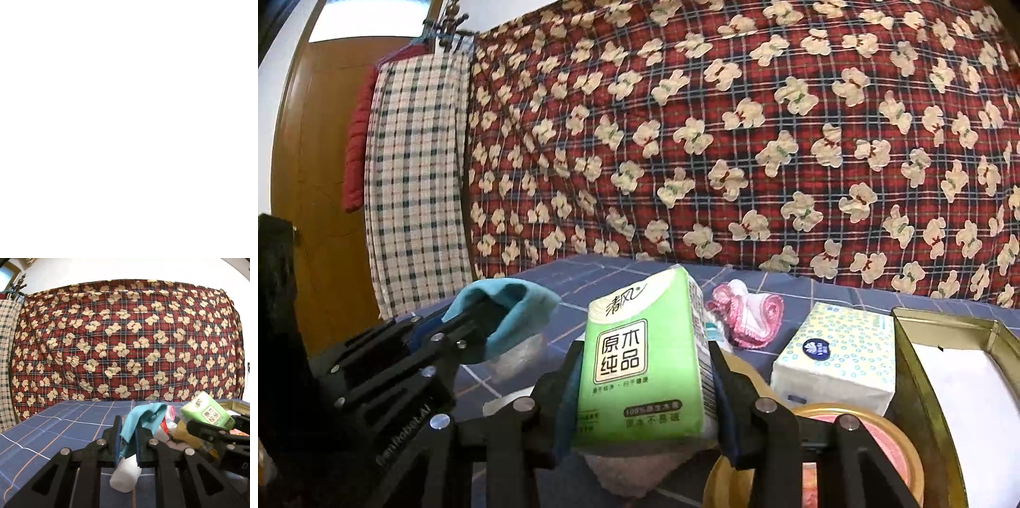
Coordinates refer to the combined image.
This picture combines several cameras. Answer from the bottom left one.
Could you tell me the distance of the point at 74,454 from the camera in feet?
0.21

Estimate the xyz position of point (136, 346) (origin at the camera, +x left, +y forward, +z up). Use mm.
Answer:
(-53, 539, 175)

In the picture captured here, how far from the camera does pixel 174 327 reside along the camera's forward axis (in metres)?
0.53

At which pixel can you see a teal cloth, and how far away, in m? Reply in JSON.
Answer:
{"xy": [144, 418], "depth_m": 0.107}

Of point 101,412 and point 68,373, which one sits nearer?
point 101,412

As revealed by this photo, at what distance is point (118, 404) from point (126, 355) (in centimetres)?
22.9

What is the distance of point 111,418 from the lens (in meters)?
0.37

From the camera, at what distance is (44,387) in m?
0.60

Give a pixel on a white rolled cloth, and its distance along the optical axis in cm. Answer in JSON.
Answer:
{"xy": [126, 477], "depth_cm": 11.1}

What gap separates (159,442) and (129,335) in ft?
1.75

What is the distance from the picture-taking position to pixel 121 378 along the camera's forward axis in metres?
0.56

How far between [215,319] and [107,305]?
0.71 metres

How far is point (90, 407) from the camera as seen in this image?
1.572ft

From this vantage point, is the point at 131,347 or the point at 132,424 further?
the point at 131,347

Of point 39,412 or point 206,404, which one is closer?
point 206,404

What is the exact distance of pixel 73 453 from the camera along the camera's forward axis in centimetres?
6.6

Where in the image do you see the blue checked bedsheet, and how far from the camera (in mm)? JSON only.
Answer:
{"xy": [54, 431], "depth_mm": 250}

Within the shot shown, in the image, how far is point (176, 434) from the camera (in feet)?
0.61

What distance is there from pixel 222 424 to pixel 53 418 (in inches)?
17.11

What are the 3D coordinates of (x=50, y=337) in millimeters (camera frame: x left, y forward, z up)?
(426, 534, 263)
